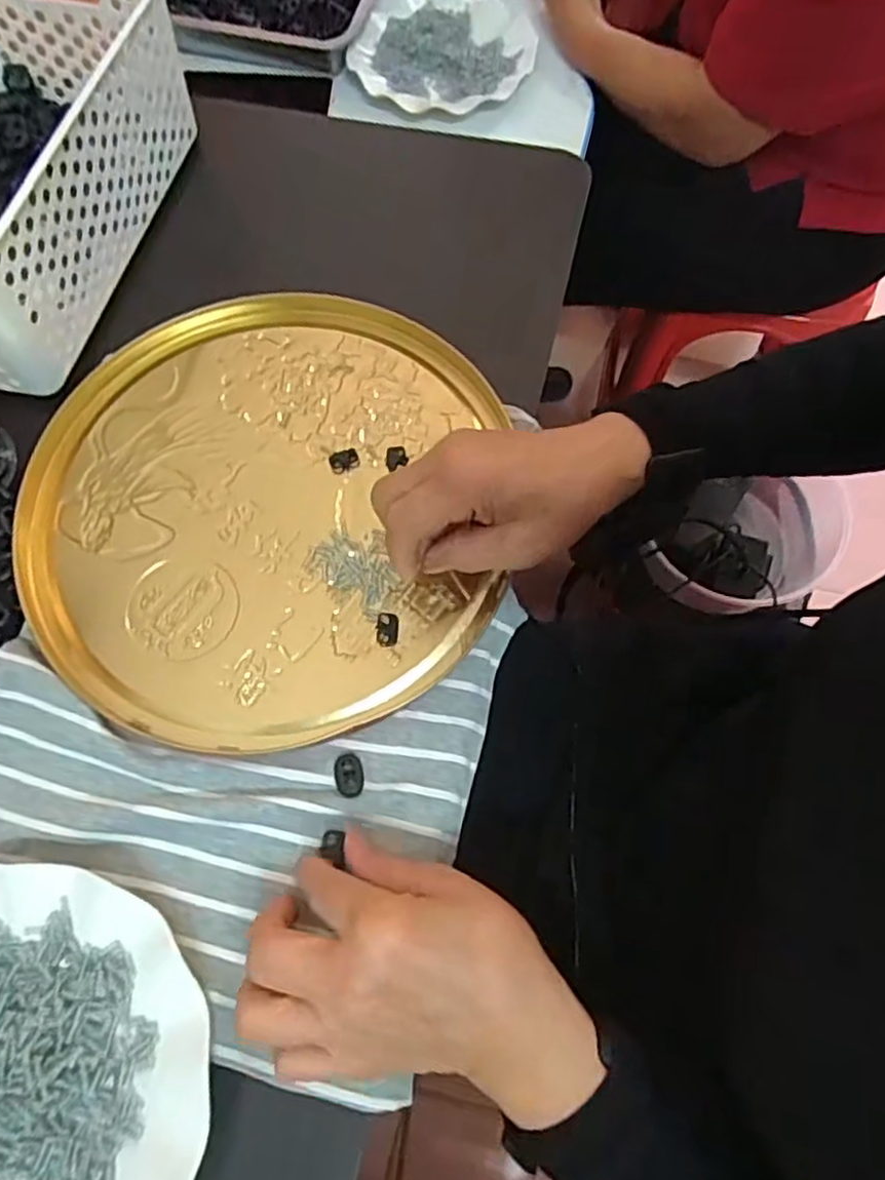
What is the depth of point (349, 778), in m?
0.373
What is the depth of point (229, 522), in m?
0.426
